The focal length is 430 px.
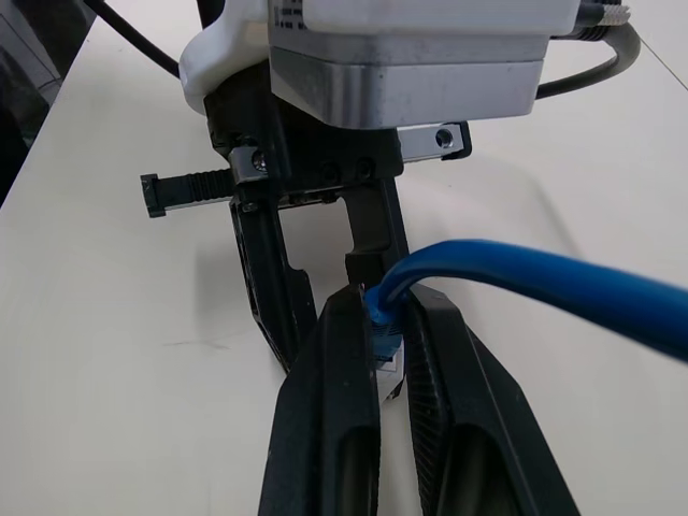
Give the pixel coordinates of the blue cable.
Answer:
[517,274]

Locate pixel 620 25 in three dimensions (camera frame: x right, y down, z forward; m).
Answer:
(0.062, -0.051, 0.091)

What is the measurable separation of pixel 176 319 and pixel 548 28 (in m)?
0.15

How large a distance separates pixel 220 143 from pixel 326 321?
0.245ft

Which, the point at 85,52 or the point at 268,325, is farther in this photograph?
the point at 85,52

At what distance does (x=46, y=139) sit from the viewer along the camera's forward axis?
216mm

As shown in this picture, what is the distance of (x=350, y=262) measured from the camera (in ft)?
0.48

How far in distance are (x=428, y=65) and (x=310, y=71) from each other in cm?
1.9

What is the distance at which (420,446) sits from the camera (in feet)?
0.23

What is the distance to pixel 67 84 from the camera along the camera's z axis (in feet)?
0.79

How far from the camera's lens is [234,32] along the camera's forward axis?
9.5cm

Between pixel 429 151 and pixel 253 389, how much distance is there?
10.1 cm

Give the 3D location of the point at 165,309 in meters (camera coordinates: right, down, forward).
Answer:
(-0.067, 0.020, 0.164)

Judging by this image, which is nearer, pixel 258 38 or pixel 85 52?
pixel 258 38

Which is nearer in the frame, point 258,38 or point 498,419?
point 498,419

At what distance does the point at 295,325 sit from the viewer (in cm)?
12.0

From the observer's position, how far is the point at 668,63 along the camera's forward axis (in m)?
0.28

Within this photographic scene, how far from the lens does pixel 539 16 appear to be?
63 millimetres
